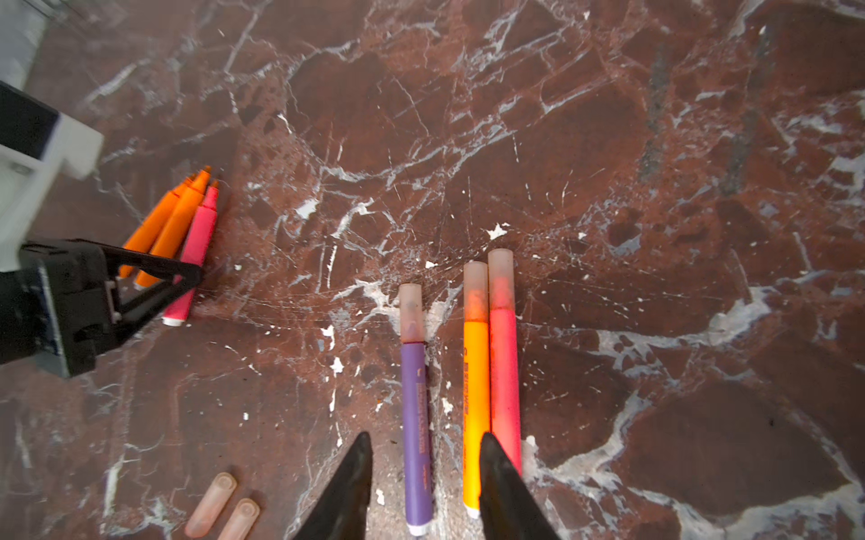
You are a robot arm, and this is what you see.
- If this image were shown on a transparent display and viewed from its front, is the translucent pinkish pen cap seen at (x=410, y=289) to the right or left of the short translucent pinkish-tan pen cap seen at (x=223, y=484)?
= right
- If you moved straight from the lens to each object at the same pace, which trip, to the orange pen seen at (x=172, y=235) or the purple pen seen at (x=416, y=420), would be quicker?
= the purple pen
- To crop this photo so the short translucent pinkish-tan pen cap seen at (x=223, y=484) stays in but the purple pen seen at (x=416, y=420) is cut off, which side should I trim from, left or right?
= right
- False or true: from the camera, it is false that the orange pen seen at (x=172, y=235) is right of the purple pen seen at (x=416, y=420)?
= true
